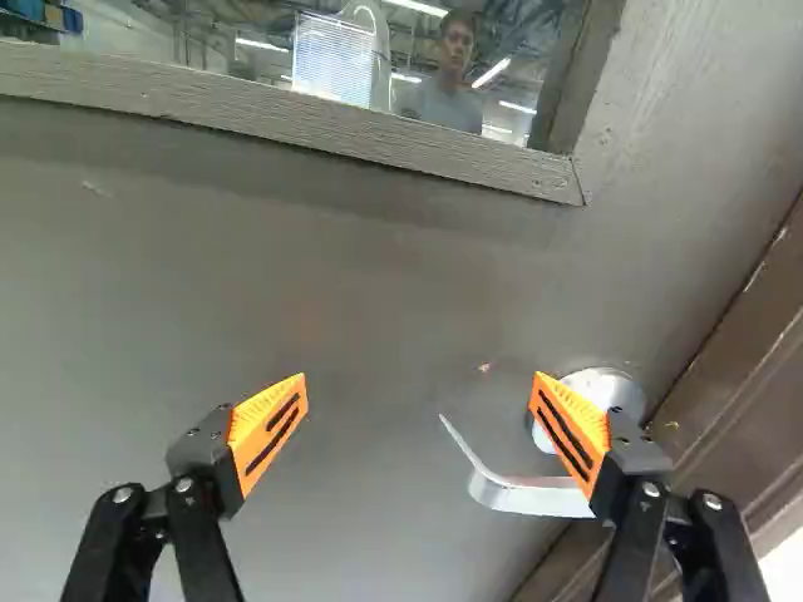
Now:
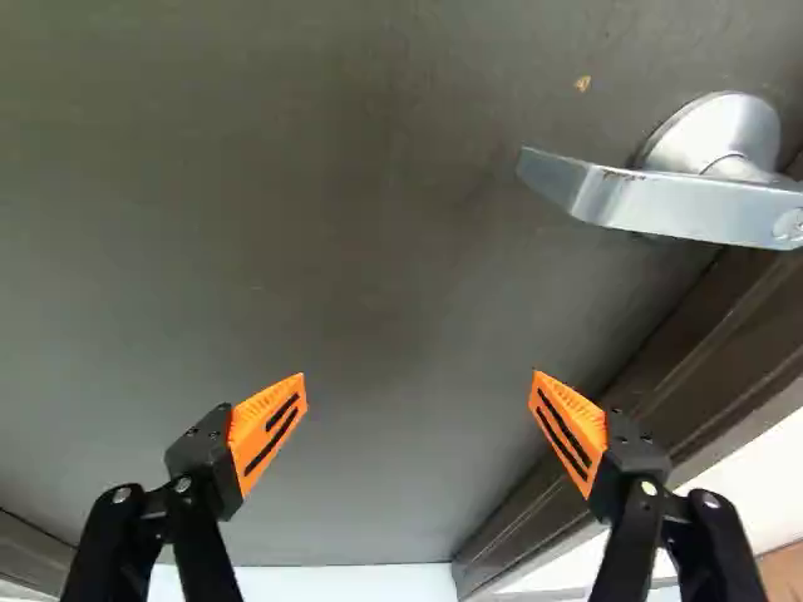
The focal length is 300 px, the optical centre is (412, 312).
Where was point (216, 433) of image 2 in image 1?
on the gripper
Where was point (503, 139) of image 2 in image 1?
[428, 396]
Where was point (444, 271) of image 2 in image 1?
[387, 474]
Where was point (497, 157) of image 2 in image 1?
[425, 406]
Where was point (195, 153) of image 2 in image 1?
[178, 401]
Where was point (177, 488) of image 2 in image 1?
on the gripper
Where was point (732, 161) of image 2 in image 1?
hidden
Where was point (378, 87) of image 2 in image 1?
[330, 369]
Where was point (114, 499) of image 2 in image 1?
on the gripper
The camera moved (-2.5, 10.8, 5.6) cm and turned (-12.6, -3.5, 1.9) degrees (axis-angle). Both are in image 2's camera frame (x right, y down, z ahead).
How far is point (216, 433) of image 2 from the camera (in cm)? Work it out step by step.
Match in image 1: it moves with the camera, so can't triangulate
Depth ~ 12.2 cm
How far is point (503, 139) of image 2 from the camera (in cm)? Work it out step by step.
Match in image 1: (428, 396)
Lens distortion: small
Without the rotation = (428, 396) rotated by (12.6, 3.5, -1.9) degrees = (447, 327)
Shift in y = 327 - 139 = 188 px
Pixels from centre = 327 - 312 = 15 px
Depth = (focal length * move down - pixels from centre * move ahead) / shift = (300 * 10.8 - 15 * 5.6) / 188 = (3240 - 84) / 188 = 3156 / 188 = 16.8 cm
